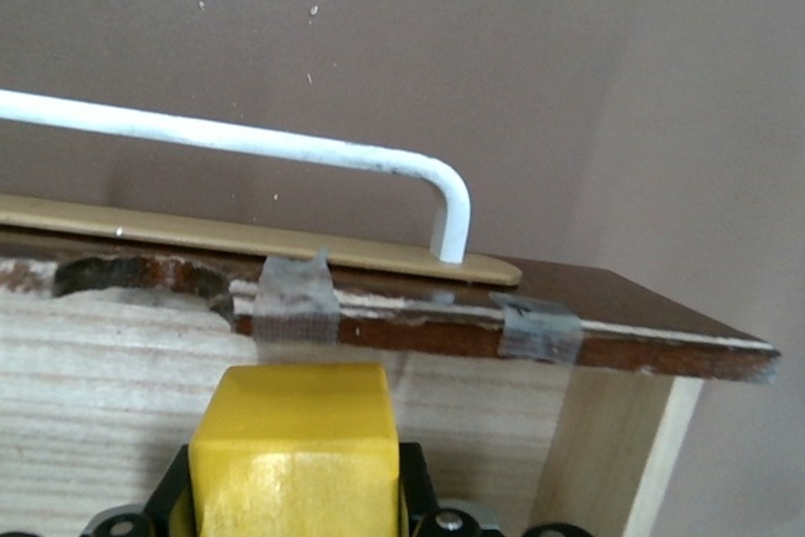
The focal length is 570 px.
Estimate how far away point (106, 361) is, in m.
0.195
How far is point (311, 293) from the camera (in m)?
0.133
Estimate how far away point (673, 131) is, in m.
0.322
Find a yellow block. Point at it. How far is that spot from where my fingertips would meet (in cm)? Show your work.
Where the fingertips would meet: pixel (300, 470), depth ~ 16.4 cm
Yellow block: pixel (293, 481), depth ~ 13.3 cm
Ahead = object depth - fingertip depth = 13.3 - 16.4 = -3.1 cm
Right of the fingertips ~ 0.1 cm
Down from the fingertips ~ -0.8 cm
Straight-line distance = sqrt(ahead**2 + right**2 + down**2) = sqrt((-3.1)**2 + 0.1**2 + (-0.8)**2) = 3.2 cm
